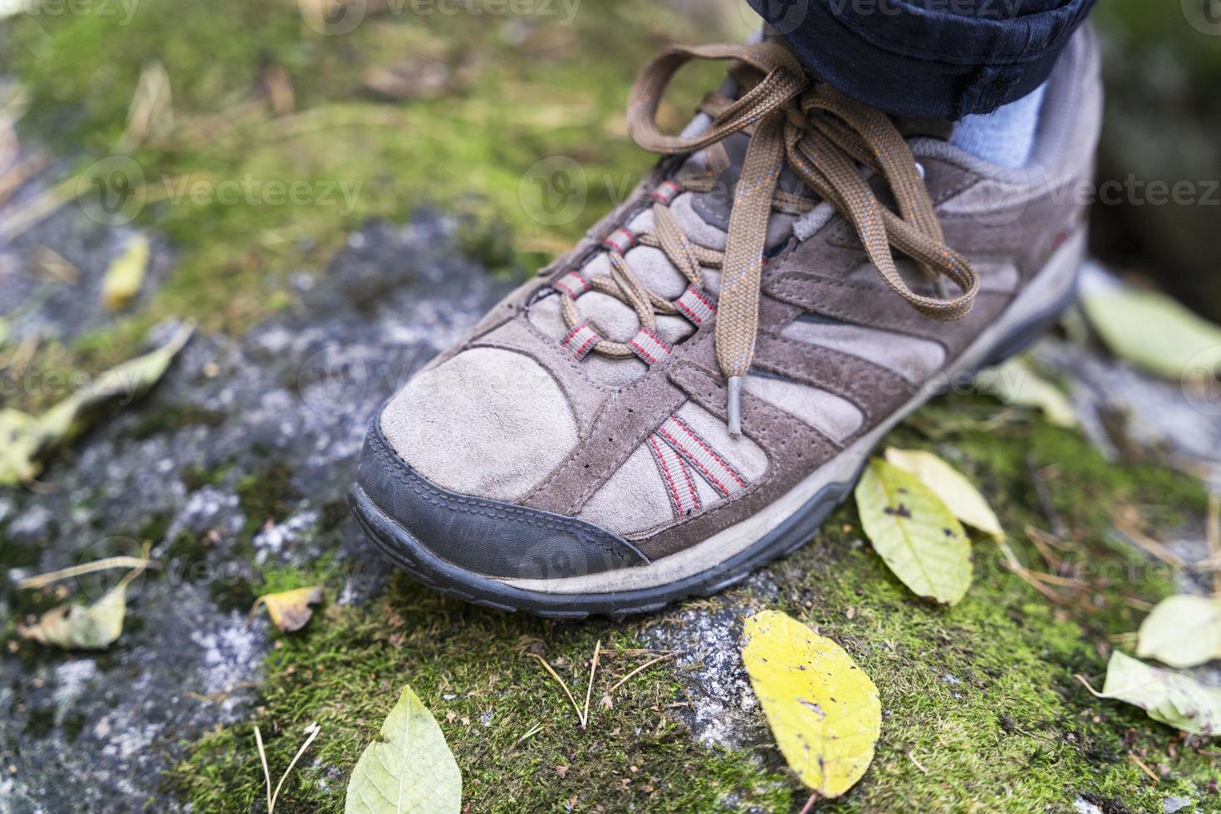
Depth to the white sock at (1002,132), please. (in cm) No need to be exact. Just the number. 34
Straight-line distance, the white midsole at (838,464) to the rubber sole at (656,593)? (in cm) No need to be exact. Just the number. 7
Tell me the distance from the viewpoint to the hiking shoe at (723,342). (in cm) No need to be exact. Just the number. 31
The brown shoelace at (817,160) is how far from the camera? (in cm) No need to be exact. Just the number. 32
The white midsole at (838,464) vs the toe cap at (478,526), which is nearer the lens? toe cap
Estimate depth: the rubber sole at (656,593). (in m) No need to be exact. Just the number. 0.31
